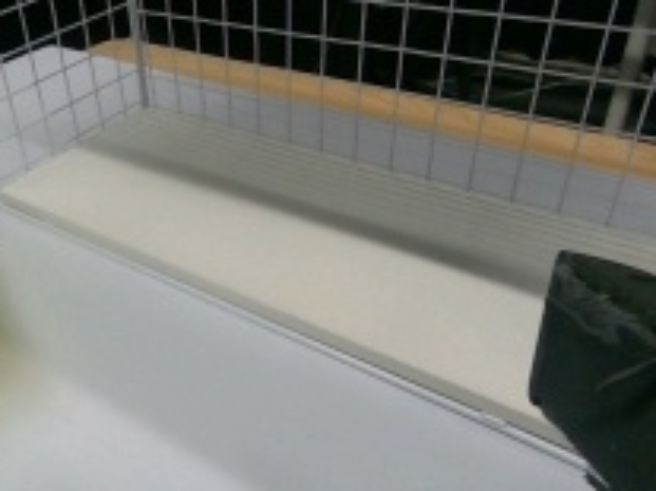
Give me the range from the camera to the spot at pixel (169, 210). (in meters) 0.415 m.
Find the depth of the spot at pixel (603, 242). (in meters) 0.400 m.
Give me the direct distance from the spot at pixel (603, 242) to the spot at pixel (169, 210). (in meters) 0.241 m.
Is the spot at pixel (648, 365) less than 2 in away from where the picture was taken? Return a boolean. False
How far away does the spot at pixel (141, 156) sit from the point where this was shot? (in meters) 0.470 m.
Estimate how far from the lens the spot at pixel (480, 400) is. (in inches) 12.1 in.
